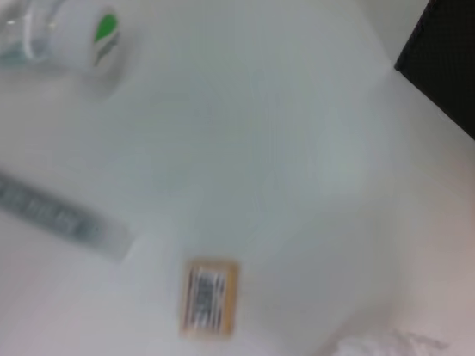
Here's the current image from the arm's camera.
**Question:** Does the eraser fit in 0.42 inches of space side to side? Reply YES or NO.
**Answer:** NO

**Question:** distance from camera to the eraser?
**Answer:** 8.8 inches

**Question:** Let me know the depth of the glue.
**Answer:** 9.3 inches

